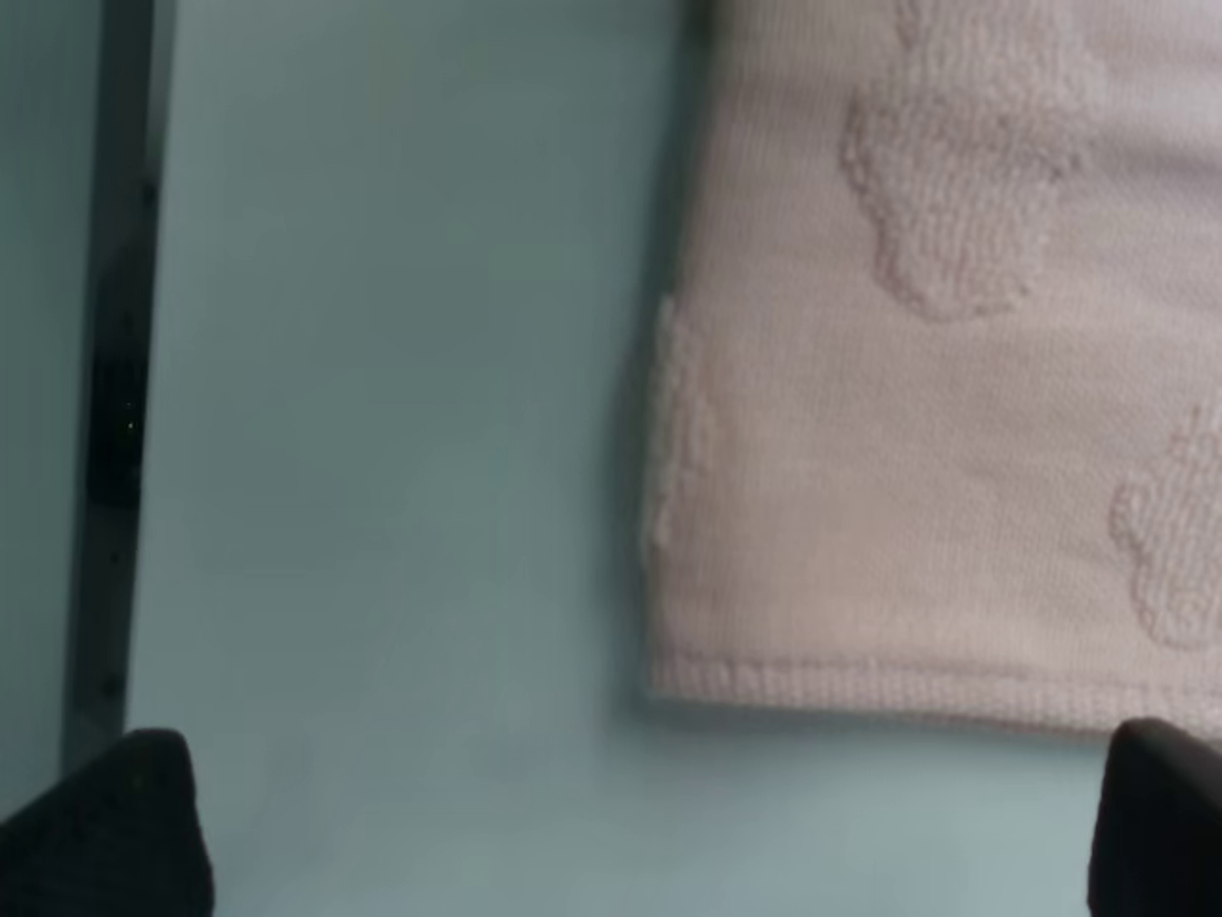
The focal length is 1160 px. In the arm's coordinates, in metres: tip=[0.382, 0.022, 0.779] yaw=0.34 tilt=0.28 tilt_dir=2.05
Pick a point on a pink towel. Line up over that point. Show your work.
Pink towel: pixel (936, 463)
Where the gripper would land: (635, 644)
Error right in the image ≈ 0.042 m
Error up in the image ≈ 0.025 m
Image right, in the arm's axes = (cos(yaw), sin(yaw)) = (cos(0.34), sin(0.34)) = (0.943, 0.333)
Image up, in the arm's axes = (-sin(yaw), cos(yaw)) = (-0.333, 0.943)
Move = error right * image right + error up * image up = 0.042 * (0.943, 0.333) + 0.025 * (-0.333, 0.943) = (0.031, 0.038) m
Target = tip + move = (0.382, 0.022) + (0.031, 0.038) = (0.413, 0.060) m
Distance to move = sqrt(0.031^2 + 0.038^2) = 0.049 m
Lined up before the move (within 0.02 m)? 0.049 >= 0.02, so no
